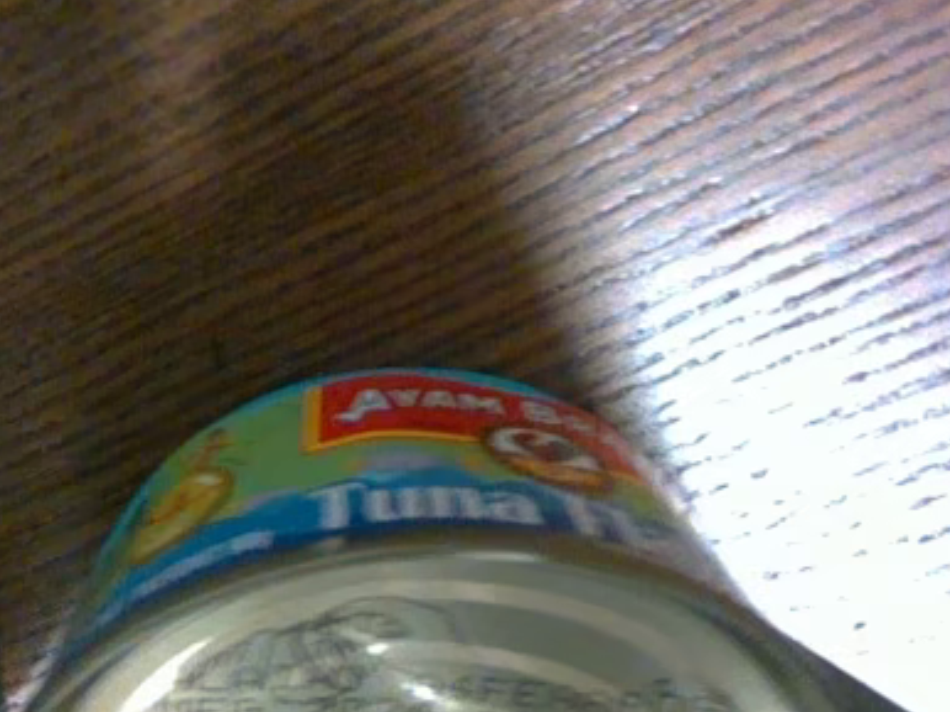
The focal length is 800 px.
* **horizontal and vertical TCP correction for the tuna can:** Right 4 mm, up 31 mm
